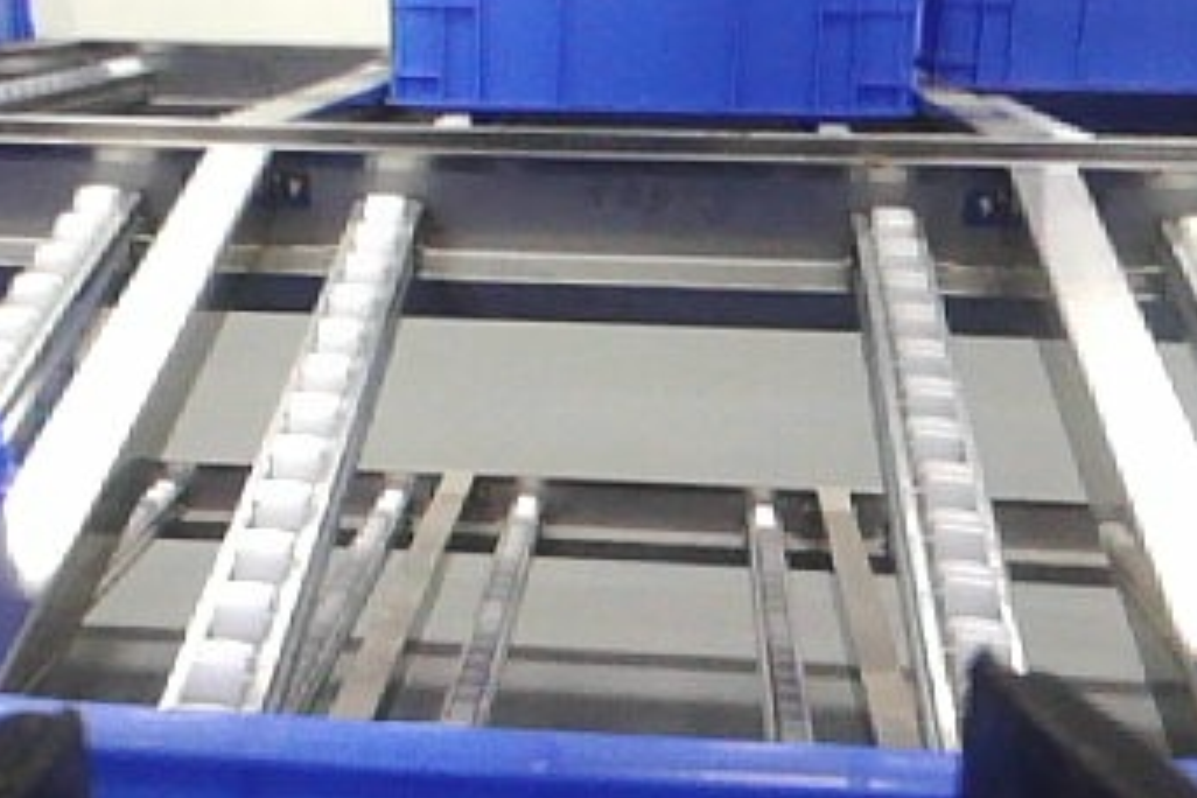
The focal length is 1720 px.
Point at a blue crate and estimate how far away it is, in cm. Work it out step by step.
Location: (526, 8)
Edge pixels: (392, 8), (914, 13)
Apparent size = √((914 - 392)² + (13 - 8)²) = 522 px
True size ≈ 41.5 cm
Distance from the camera = focal length · true size / apparent size = 1720 · 41.5 / 522 = 136.7 cm
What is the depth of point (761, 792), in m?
0.39
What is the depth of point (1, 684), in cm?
63.8
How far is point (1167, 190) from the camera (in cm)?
100.5
